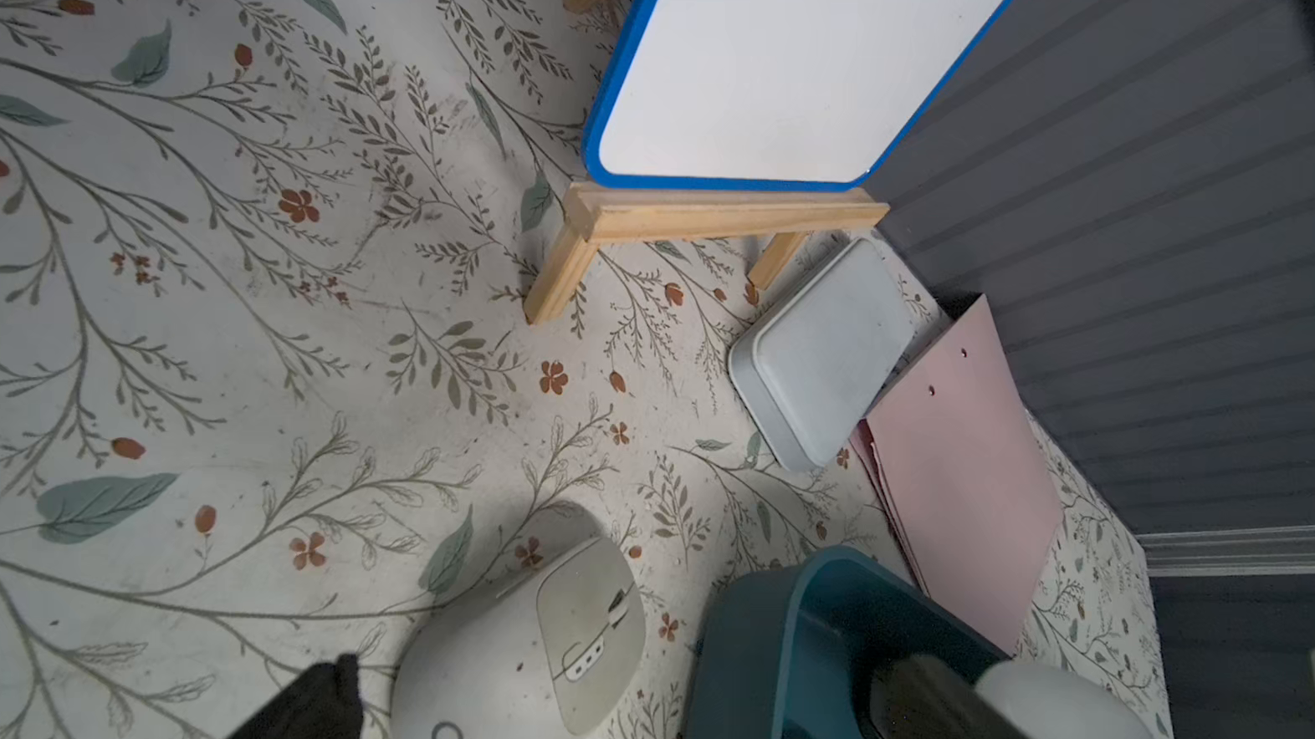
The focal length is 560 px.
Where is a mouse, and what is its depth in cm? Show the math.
Pixel: (519, 668)
Edges: (392, 734), (644, 618)
Size in pixels = √((644 - 392)² + (734 - 618)²) = 277 px
Actual size ≈ 10.3 cm
Distance from the camera = focal length · actual size / size in pixels = 560 · 10.3 / 277 = 20.8 cm
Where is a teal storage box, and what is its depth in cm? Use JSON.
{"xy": [826, 650], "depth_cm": 33.4}
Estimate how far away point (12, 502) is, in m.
0.161
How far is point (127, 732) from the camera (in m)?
0.162
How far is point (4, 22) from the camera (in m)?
0.189
